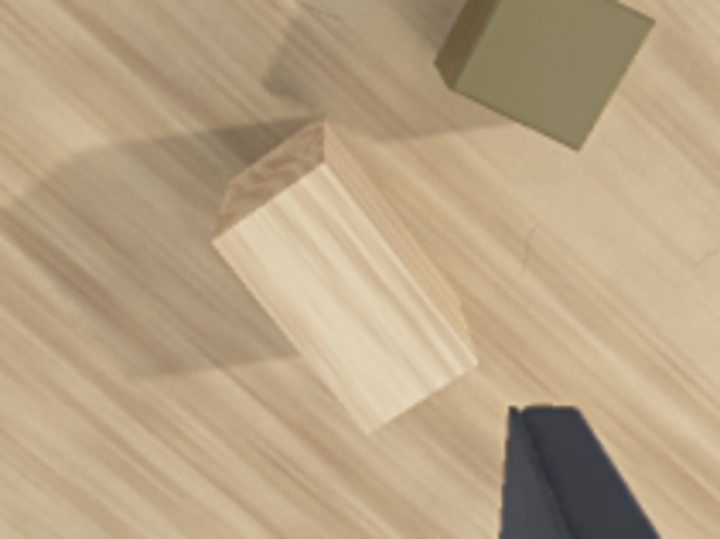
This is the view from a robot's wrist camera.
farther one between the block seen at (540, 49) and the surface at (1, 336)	surface at (1, 336)
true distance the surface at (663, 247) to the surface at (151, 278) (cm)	12.8
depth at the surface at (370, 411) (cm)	23.4
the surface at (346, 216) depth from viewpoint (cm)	21.7
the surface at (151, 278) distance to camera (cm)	26.7
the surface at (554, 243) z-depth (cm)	26.7
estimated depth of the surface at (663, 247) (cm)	26.8
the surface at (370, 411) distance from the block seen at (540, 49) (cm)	8.5
